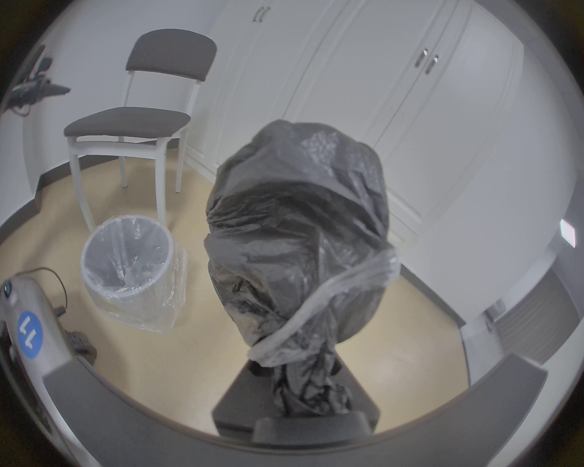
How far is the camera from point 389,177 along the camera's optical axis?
541mm

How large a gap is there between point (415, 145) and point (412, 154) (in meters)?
0.035

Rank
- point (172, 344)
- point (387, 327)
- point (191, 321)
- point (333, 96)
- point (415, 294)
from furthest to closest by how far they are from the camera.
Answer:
1. point (415, 294)
2. point (387, 327)
3. point (333, 96)
4. point (191, 321)
5. point (172, 344)

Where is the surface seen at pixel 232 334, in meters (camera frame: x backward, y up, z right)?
(-0.438, -0.323, -0.194)

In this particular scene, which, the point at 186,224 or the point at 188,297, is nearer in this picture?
the point at 188,297

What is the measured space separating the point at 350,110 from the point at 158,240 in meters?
0.759

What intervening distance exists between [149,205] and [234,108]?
0.651 metres

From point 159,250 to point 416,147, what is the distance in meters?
0.871

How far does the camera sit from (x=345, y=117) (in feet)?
1.665

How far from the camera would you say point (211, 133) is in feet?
2.568

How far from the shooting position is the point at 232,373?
351 mm

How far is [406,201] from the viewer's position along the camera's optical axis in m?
0.548

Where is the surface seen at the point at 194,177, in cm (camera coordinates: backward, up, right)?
(-92.0, 38.1, -66.1)

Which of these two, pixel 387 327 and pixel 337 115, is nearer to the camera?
pixel 337 115

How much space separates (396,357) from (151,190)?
5.197 feet

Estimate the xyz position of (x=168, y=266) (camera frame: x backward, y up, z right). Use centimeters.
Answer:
(-27.8, -6.8, -26.3)

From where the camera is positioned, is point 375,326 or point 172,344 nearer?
point 172,344

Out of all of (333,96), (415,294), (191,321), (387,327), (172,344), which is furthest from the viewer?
(415,294)

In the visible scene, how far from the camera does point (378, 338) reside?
0.656 metres

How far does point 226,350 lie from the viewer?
39.4cm

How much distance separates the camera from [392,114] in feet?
1.414

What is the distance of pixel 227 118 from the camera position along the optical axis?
0.701m

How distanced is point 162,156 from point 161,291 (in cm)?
35.8
